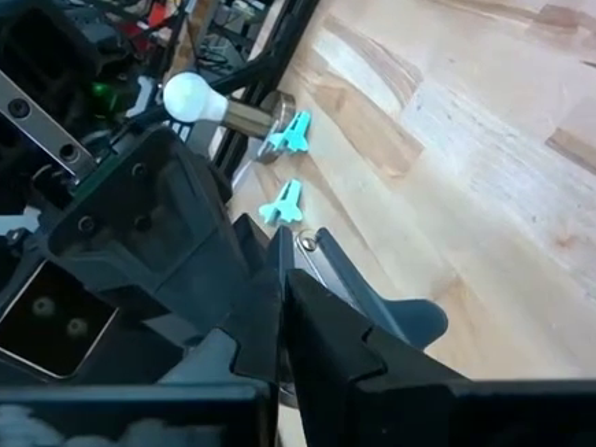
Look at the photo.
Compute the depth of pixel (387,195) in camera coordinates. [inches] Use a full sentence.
Relative to the camera, pixel (387,195) sits at a depth of 14.4 inches.
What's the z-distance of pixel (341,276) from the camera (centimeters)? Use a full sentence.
The distance between the lens and pixel (341,276) is 13.0 centimeters.
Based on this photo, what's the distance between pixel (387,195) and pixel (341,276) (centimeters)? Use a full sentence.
The distance of pixel (387,195) from pixel (341,276) is about 24.6 centimeters.
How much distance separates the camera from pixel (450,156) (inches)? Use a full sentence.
The camera is separated from pixel (450,156) by 12.6 inches.
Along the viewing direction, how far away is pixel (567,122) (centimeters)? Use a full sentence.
In camera coordinates, pixel (567,122) has a depth of 25.3 centimeters.
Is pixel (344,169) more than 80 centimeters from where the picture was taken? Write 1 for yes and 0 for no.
0
